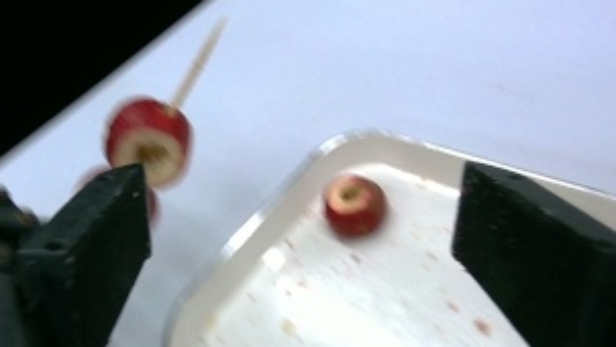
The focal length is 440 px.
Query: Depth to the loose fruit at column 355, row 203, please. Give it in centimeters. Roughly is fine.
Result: 20 centimeters
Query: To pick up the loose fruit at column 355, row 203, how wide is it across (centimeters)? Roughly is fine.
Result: 3 centimeters
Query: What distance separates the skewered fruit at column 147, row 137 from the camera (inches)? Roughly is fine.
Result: 6 inches
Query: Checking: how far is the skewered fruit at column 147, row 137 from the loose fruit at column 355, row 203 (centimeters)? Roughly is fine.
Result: 10 centimeters
